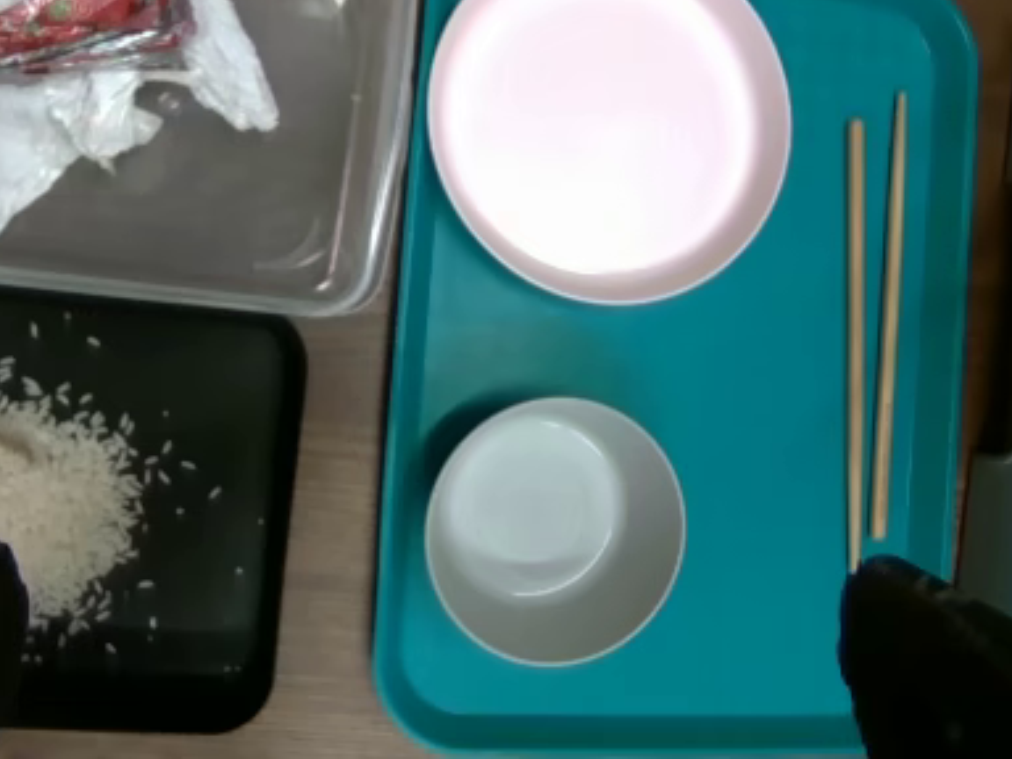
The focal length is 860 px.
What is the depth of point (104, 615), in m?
0.40
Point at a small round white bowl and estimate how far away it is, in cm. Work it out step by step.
Pixel: (554, 533)
Opposite edges: (554, 399), (554, 665)
Size in the image = 665 - 399 = 266 px
Real size ≈ 12.3 cm
Depth = focal length · real size / size in the image = 860 · 12.3 / 266 = 39.8 cm
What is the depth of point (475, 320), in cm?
43.0
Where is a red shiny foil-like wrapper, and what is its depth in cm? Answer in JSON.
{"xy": [109, 19], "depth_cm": 36.3}
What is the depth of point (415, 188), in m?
0.42
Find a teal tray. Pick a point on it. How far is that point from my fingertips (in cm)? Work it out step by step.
Where the fingertips would meet: pixel (431, 590), depth ≈ 9.5 cm
Teal tray: pixel (718, 362), depth ≈ 45.0 cm
Forward = object depth - fingertip depth = 45.0 - 9.5 = 35.5 cm
Right of the fingertips ≈ 14.7 cm
Down from the fingertips ≈ 0.5 cm
Distance = √(forward² + right² + down²) = √(35.5² + 14.7² + 0.5²) = 38.4 cm
